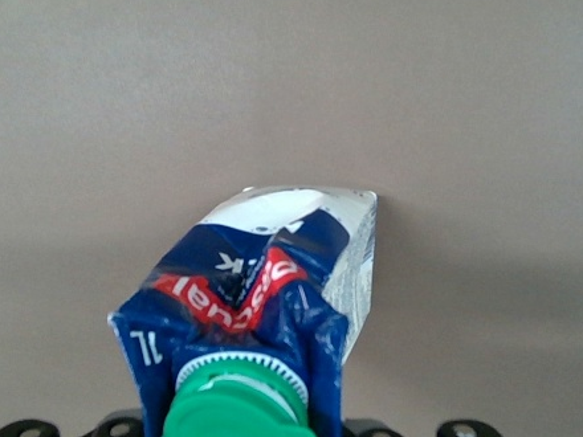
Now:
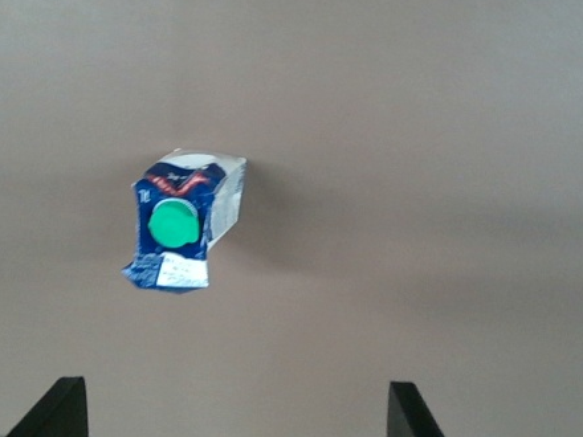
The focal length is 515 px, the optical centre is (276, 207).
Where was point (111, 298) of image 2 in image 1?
out of view
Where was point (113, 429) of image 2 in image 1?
out of view
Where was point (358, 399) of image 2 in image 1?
out of view
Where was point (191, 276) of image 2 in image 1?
out of view
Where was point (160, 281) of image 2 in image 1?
out of view
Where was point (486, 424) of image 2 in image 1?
out of view
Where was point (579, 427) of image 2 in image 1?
out of view
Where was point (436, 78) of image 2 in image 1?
out of view
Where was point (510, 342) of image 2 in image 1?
out of view
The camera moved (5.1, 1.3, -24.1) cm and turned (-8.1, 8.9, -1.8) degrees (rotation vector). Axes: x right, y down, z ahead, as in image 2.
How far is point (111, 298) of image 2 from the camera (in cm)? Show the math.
In image 1: out of view, so can't triangulate
Depth: about 58.1 cm
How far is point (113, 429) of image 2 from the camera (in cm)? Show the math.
In image 1: out of view, so can't triangulate
Depth: about 62.2 cm
